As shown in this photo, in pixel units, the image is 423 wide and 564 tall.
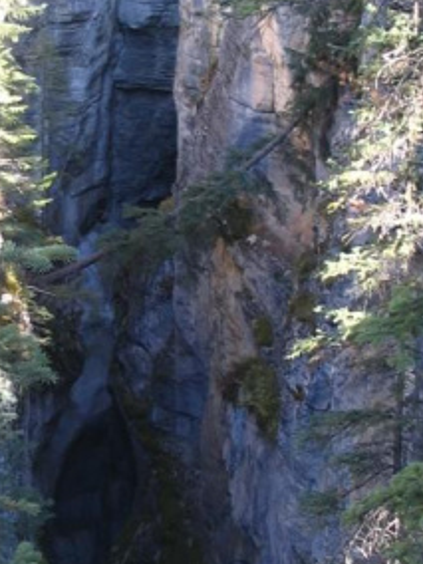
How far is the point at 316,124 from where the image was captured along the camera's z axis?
44.9 ft

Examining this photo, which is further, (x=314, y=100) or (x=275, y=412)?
(x=275, y=412)

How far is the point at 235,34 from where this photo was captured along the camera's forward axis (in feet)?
51.6

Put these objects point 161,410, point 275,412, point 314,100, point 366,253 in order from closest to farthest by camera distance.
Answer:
point 366,253, point 314,100, point 275,412, point 161,410

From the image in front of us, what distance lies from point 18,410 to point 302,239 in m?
4.53

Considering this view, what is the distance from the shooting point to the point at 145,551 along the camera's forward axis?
62.7ft

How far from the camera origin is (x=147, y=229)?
48.6ft

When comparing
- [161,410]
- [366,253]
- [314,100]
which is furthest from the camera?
[161,410]

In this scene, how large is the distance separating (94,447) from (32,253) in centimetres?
1410

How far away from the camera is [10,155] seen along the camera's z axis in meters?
15.4

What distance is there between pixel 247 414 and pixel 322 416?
6.82 meters

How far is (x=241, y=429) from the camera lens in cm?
1618

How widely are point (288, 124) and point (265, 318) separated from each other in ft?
9.67

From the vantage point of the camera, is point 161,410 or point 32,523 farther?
point 161,410

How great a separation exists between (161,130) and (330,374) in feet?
39.4

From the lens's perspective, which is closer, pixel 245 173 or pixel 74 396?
pixel 245 173

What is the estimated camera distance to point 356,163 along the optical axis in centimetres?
849

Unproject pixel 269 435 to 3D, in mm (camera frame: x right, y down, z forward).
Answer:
(738, 1996, 15051)

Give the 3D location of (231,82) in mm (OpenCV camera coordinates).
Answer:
(283, -2848, 16114)

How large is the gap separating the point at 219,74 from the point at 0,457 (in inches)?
258

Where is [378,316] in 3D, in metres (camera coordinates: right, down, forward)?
(0.82, 0.17, 5.72)

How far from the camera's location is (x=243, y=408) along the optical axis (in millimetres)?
15969

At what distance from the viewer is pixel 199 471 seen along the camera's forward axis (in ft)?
61.5
